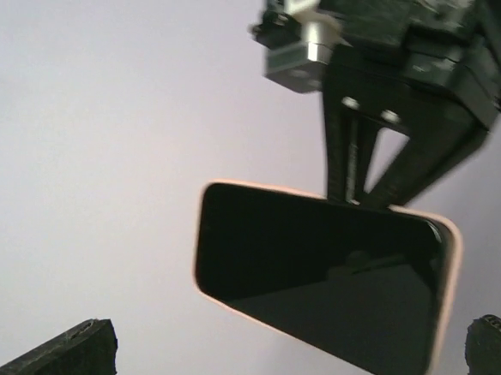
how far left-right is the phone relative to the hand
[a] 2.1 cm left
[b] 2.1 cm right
b
